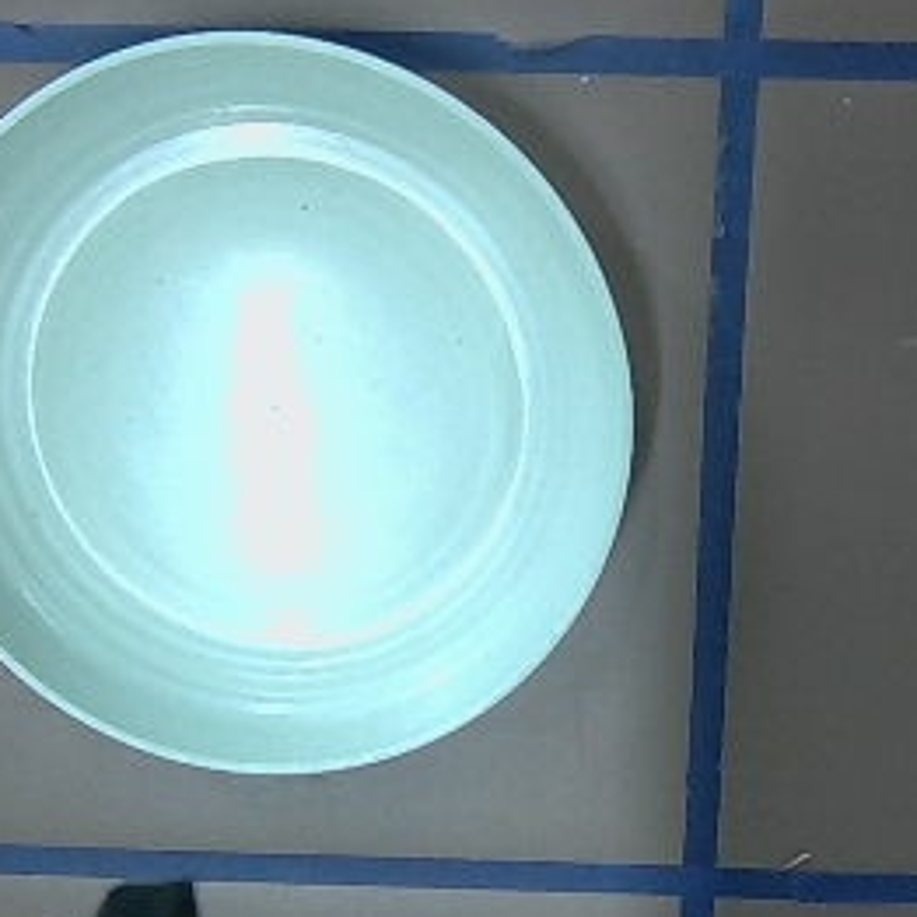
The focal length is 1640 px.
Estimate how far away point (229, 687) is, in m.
0.463
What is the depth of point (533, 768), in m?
0.481
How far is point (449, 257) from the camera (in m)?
0.435
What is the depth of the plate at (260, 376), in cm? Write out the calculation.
True size ≈ 19.9 cm
Opposite edges: (259, 33), (259, 771)
Size in the image = 771 − 33 = 738 px
Depth = focal length × true size / size in the image = 1640 × 19.9 / 738 = 44.2 cm
